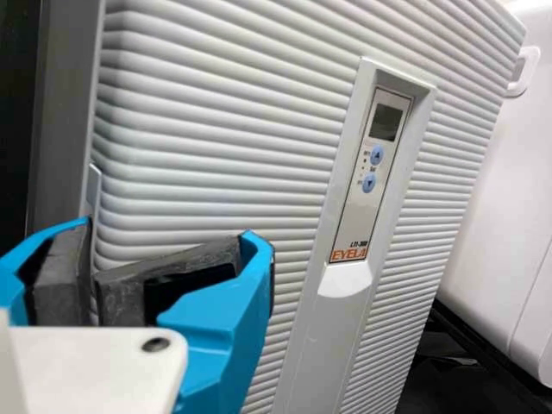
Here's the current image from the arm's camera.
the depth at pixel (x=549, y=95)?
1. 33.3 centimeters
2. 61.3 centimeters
1.
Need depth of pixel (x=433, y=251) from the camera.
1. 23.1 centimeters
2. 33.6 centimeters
2.
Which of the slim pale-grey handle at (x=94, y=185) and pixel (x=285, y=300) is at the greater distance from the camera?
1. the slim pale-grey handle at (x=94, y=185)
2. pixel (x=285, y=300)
2.
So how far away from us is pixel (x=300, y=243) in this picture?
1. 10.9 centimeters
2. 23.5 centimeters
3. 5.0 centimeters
2.
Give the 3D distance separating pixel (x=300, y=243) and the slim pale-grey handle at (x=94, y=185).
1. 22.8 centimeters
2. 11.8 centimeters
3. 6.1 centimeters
2.
